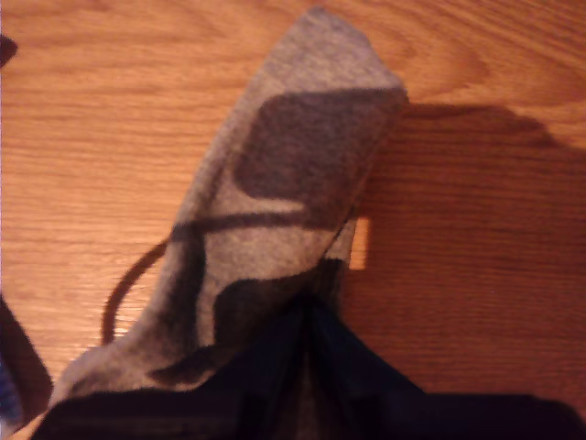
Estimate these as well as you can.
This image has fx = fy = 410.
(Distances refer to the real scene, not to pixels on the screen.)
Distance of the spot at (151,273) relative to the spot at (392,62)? 4.2 inches
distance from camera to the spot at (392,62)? 5.6 inches
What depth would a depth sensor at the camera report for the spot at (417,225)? 5.5 inches
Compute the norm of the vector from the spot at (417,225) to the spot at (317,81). 2.3 inches
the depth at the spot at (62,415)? 2.1 inches
